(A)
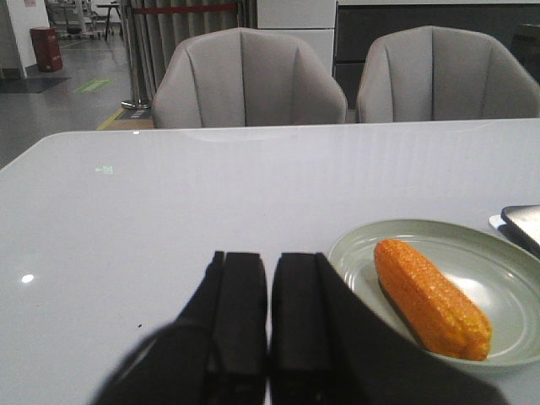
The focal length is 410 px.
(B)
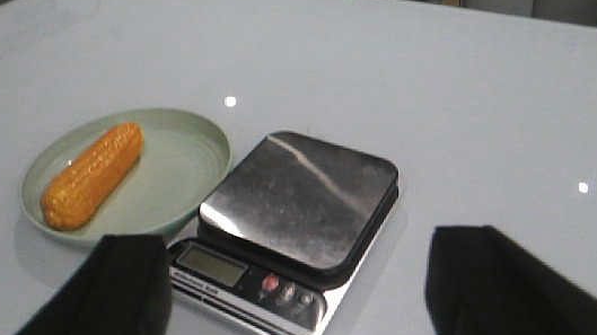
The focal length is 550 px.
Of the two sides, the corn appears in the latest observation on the left.
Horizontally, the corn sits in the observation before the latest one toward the right.
